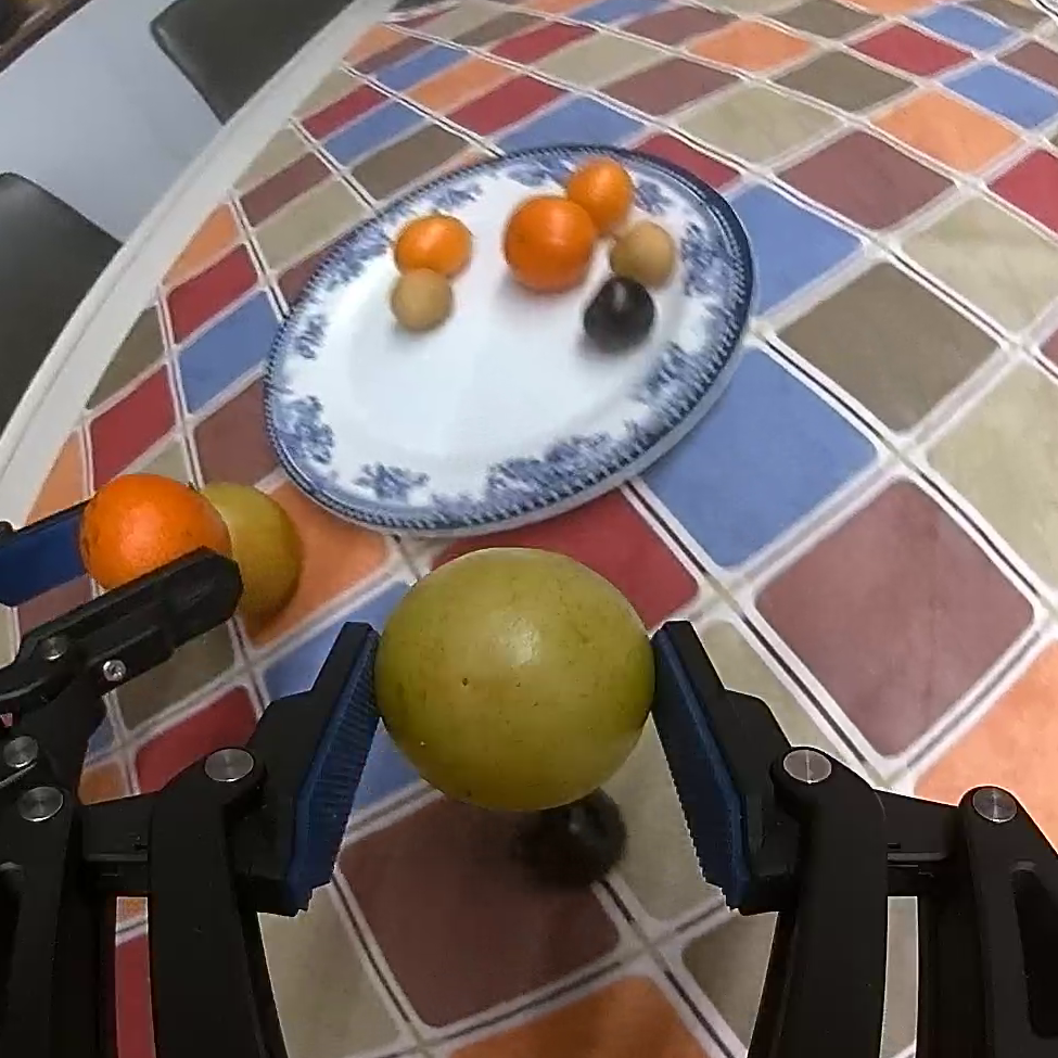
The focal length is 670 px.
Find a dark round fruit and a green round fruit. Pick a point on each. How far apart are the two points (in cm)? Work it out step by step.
Dark round fruit: at (623, 309), depth ≈ 23.3 cm
Green round fruit: at (514, 677), depth ≈ 9.4 cm
Difference across the image ≈ 9.3 cm
Depth difference = 23.3 - 9.4 = 13.9 cm
Total distance = √(difference across the image² + depth difference²) = √(9.3² + 13.9²) = 16.7 cm
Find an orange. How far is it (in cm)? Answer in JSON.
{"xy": [140, 521], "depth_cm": 13.2}
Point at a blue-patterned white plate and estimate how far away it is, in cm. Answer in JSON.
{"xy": [496, 418], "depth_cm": 25.0}
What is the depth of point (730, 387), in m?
0.228
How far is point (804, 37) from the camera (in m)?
0.352
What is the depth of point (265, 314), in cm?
35.0
